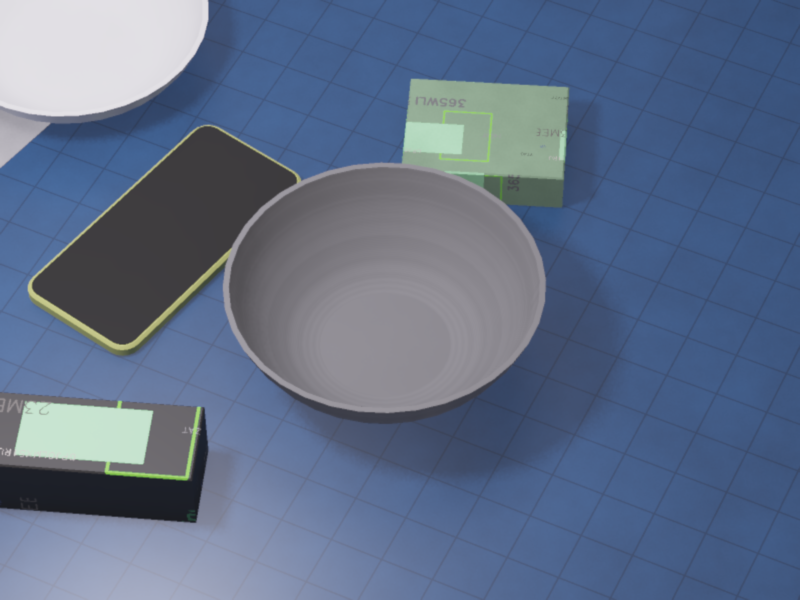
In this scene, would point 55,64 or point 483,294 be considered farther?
point 55,64

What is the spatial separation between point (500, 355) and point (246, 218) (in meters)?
0.173

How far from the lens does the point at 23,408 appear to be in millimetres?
1517

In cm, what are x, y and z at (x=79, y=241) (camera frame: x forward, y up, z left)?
(162.5, 3.1, 17.2)

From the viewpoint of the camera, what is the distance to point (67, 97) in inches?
66.80

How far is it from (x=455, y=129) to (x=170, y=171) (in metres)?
0.158

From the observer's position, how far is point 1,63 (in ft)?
5.619

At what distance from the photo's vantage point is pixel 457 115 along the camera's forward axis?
5.442 ft

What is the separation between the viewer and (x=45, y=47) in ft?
5.647

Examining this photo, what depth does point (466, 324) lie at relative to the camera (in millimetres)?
1591

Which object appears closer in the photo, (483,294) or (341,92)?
(483,294)

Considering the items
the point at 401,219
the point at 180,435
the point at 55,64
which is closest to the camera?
the point at 180,435

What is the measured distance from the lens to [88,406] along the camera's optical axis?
151.8cm

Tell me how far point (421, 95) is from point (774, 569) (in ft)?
1.135

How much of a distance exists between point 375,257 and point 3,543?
0.838 feet

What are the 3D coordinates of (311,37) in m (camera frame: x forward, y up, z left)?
(1.731, 0.150, 0.051)

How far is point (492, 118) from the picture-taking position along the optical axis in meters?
1.657
